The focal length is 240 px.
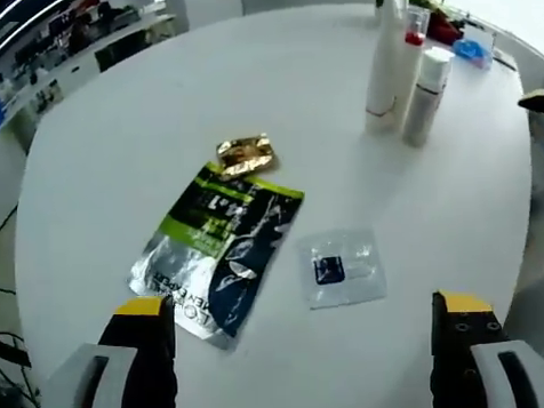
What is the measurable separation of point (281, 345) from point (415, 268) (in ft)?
0.414

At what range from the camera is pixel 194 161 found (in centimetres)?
27.5

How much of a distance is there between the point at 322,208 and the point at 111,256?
0.222 meters

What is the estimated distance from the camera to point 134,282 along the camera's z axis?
189 millimetres

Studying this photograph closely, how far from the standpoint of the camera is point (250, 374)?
5.62 inches

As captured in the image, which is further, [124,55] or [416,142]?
[124,55]

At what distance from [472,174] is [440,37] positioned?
0.810m

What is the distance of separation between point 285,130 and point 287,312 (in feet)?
0.699

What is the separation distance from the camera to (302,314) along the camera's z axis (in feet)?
0.547

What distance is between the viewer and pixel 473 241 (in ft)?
0.580

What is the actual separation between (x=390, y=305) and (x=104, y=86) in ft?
2.688

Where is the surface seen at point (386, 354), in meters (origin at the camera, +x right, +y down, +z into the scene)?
(0.081, 0.113, 0.138)

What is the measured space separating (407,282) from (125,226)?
27.9 centimetres

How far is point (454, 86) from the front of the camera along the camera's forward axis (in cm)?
37.1

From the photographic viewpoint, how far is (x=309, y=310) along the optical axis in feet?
0.553

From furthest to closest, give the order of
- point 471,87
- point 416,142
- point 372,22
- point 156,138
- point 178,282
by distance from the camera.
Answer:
1. point 372,22
2. point 471,87
3. point 156,138
4. point 416,142
5. point 178,282

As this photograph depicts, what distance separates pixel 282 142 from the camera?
28.0cm

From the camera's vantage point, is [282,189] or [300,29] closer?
[282,189]

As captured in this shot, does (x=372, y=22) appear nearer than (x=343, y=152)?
No

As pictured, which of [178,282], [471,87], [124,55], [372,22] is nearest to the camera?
[178,282]

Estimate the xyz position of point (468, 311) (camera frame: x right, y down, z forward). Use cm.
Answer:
(7.4, 4.3, 6.3)

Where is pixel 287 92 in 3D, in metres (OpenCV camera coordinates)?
(0.022, -0.177, 0.355)

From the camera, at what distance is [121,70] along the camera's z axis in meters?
0.593
